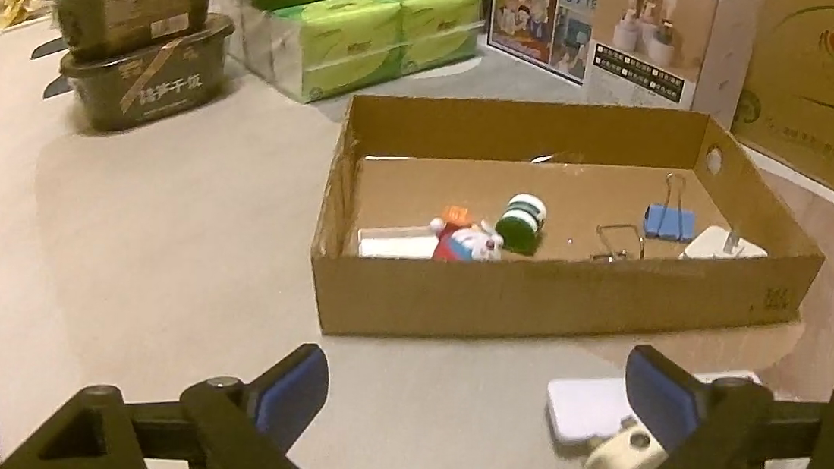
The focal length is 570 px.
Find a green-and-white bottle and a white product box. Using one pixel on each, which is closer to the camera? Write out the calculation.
Green-and-white bottle: pixel (522, 221), depth ≈ 39.2 cm
White product box: pixel (676, 27), depth ≈ 47.7 cm
Compare the depths: 39.2 < 47.7
Closer to the camera: green-and-white bottle
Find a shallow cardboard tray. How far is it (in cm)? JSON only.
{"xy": [555, 297], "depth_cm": 32.1}
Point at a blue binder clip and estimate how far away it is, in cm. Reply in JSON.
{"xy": [668, 221], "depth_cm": 43.3}
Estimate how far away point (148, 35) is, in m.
0.487
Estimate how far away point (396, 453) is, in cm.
27.0
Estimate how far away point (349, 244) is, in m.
0.394
